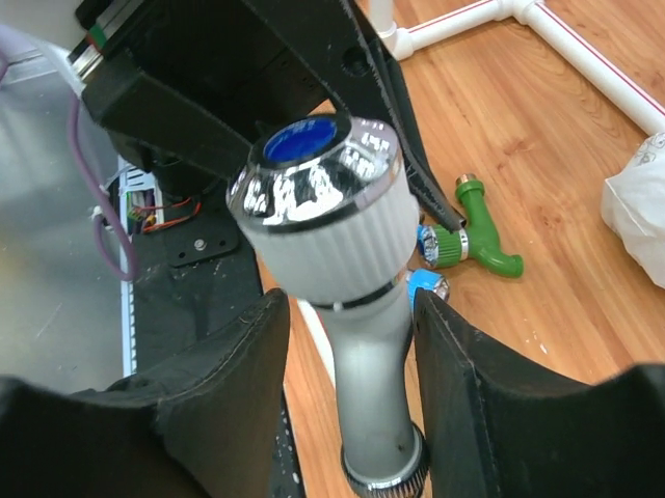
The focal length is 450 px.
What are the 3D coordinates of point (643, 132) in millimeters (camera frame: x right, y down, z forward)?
(318, -119, 437)

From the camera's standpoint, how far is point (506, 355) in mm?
89

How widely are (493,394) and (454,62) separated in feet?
1.737

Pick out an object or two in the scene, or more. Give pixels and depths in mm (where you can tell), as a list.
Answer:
- blue faucet (424, 285)
- green faucet (481, 233): 383 mm

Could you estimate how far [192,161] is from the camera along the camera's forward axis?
0.465ft

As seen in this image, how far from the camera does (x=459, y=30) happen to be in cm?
52.5

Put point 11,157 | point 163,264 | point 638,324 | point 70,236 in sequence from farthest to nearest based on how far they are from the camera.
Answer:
point 11,157, point 70,236, point 163,264, point 638,324

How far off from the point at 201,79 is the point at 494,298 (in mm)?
315

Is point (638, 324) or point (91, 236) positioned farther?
point (91, 236)

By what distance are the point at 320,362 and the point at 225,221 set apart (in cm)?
17.0

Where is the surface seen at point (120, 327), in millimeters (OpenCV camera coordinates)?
(-193, 71, 413)

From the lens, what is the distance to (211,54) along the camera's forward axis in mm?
134

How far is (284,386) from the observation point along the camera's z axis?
370mm

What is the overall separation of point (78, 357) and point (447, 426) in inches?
16.01

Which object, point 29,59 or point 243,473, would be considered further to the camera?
point 29,59

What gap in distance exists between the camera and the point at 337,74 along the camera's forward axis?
0.131 meters

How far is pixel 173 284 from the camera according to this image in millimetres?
422

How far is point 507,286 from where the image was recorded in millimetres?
382
